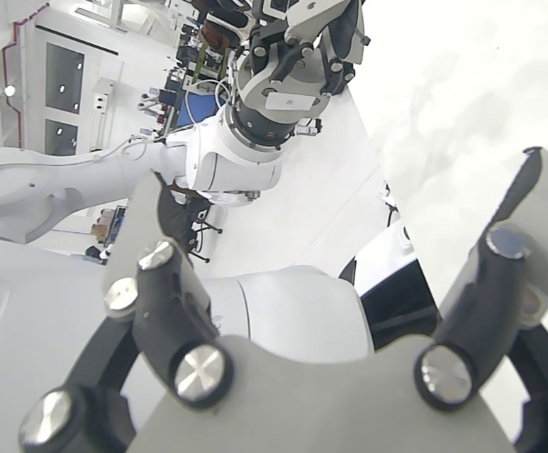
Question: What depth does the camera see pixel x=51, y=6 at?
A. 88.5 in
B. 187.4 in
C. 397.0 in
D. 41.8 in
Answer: B. 187.4 in

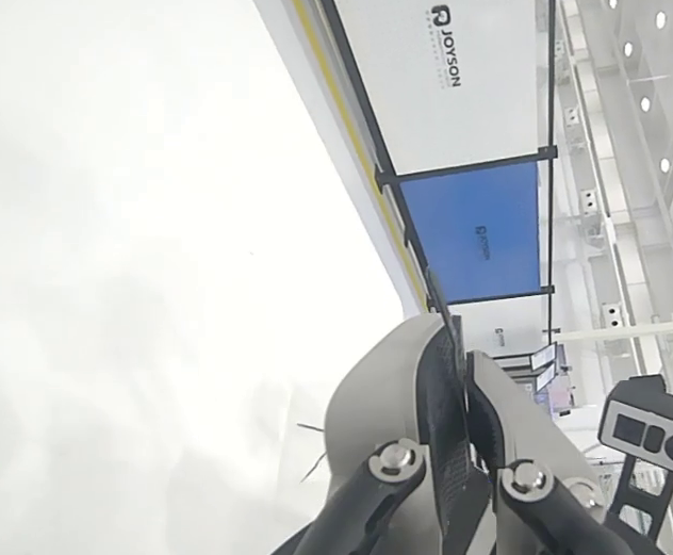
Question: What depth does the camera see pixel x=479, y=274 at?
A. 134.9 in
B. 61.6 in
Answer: A. 134.9 in

